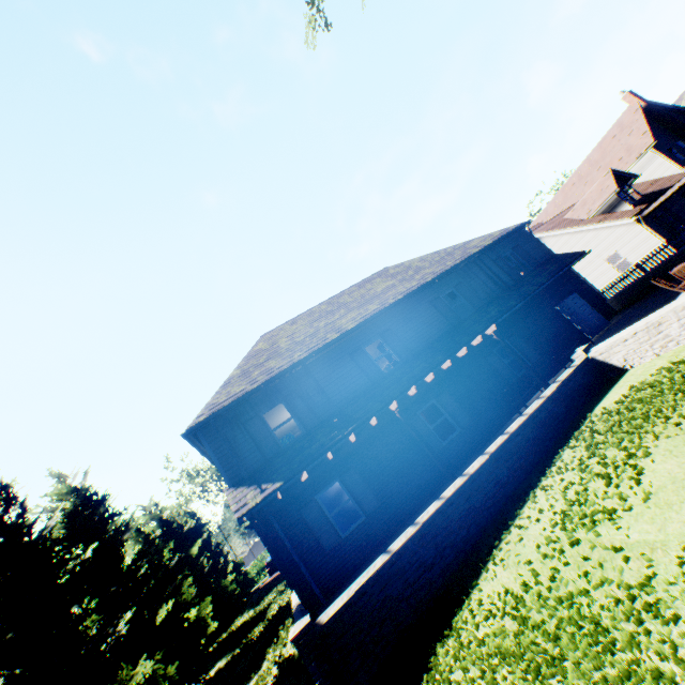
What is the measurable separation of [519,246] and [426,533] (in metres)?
17.4

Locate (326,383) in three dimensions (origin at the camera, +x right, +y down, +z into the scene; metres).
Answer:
(-0.62, 1.64, 13.66)

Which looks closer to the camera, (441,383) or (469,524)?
(469,524)

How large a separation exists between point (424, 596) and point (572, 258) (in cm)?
1781

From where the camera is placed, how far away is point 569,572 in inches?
184

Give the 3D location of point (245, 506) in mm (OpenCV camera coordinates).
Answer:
(-2897, 4913, 10242)

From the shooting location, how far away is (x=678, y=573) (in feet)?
11.5

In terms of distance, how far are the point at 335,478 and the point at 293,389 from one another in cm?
365

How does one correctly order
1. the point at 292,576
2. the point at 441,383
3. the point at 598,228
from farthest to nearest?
the point at 598,228 → the point at 441,383 → the point at 292,576

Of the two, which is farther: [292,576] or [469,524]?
[292,576]

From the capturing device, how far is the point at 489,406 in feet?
47.0

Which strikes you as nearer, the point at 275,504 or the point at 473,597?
the point at 473,597

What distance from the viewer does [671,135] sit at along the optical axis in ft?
94.5

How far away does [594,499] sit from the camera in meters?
5.47

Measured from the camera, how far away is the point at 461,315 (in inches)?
655

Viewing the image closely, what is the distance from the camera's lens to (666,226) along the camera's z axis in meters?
22.4

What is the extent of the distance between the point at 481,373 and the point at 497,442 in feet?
23.6

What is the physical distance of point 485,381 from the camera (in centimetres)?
1484

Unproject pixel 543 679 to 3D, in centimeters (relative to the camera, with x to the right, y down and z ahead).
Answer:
(219, 368, 374)

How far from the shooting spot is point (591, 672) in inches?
135

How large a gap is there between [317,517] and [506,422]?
8.45m

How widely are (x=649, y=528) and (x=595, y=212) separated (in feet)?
89.3

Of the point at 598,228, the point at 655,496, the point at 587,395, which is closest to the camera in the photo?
the point at 655,496
